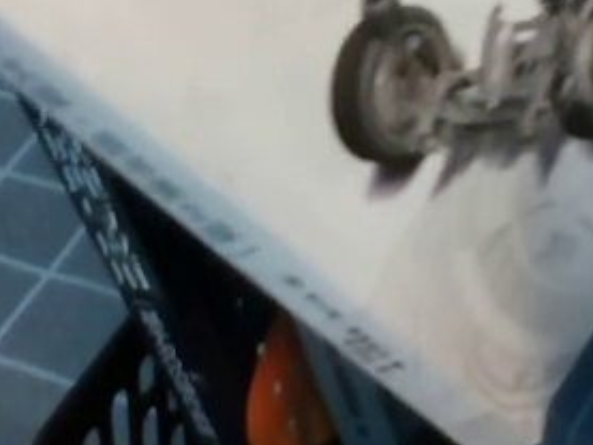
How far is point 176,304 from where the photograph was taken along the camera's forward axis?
306mm

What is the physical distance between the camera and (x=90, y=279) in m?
0.50

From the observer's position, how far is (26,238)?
51.5 centimetres

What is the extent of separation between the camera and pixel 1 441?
1.485 feet

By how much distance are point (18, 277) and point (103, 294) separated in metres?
0.04

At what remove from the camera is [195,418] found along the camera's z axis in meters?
0.34

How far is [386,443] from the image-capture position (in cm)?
36.6

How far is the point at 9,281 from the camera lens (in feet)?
1.64

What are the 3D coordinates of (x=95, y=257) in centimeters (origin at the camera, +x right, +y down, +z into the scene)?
(-7.6, 1.3, 50.4)

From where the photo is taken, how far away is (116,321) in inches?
18.96

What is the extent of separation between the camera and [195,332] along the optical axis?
0.32 meters

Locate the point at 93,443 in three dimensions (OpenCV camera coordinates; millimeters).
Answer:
(-53, 58, 352)

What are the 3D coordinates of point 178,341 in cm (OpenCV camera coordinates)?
(-2.8, 2.8, 31.5)
